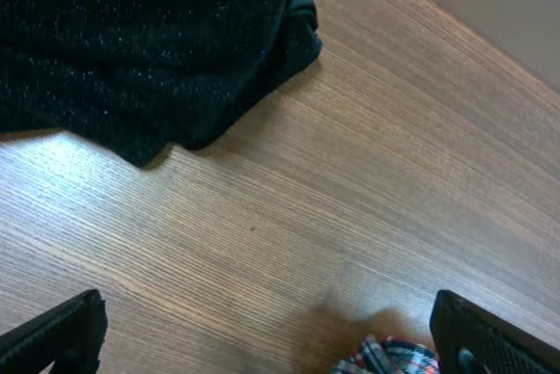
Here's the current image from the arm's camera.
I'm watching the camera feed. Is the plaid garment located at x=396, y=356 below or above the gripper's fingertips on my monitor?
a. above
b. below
b.
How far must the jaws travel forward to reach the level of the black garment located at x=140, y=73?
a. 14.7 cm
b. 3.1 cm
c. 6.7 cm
a.
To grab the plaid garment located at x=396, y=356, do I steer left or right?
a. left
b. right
b.
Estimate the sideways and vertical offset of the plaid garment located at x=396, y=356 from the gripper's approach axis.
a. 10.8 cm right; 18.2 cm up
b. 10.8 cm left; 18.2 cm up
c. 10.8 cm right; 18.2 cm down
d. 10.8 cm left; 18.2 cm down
c.
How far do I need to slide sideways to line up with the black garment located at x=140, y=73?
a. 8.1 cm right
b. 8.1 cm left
b.
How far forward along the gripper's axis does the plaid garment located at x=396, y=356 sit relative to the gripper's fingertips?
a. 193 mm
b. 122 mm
b.
